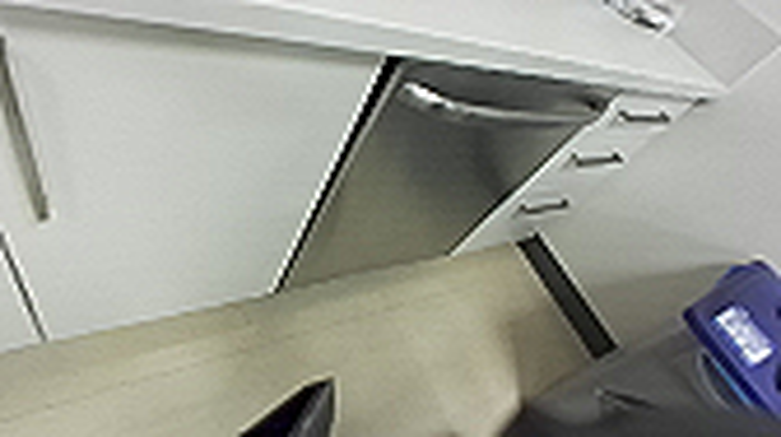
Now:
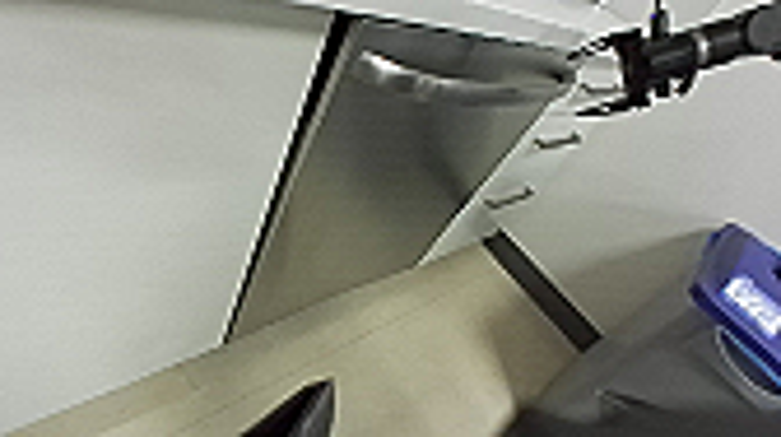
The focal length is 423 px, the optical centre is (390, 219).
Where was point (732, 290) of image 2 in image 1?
[724, 318]
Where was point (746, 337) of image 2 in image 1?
[727, 362]
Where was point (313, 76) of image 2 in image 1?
[369, 94]
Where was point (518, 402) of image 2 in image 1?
[523, 392]
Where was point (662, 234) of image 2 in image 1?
[691, 261]
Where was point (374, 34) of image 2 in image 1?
[417, 70]
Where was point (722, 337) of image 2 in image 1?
[704, 359]
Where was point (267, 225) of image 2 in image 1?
[322, 201]
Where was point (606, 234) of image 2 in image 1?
[637, 253]
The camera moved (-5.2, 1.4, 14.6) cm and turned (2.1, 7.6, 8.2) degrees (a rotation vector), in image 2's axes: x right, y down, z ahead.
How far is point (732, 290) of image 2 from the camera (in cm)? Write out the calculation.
In image 1: (724, 318)
Lens distortion: small
Corrected for the turn = (724, 318) rotated by (-2.1, -7.6, -8.2) degrees = (654, 284)
Disparity in x = 654 - 732 = -78 px
Pixels from centre = 654 - 390 = 264 px
Depth = (focal length × move right - pixels from centre × move ahead) / disparity = (423 × (-5.2) - 264 × 14.6) / (-78) = (-2199.6 - 3854.4) / (-78) = -6054 / (-78) = 77.6 cm
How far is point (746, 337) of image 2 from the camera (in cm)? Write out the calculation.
In image 1: (727, 362)
Lens distortion: small
Corrected for the turn = (727, 362) rotated by (-2.1, -7.6, -8.2) degrees = (663, 324)
Disparity in x = 663 - 746 = -83 px
Pixels from centre = 663 - 390 = 273 px
Depth = (focal length × move right - pixels from centre × move ahead) / disparity = (423 × (-5.2) - 273 × 14.6) / (-83) = (-2199.6 - 3985.8) / (-83) = -6185.4 / (-83) = 74.5 cm
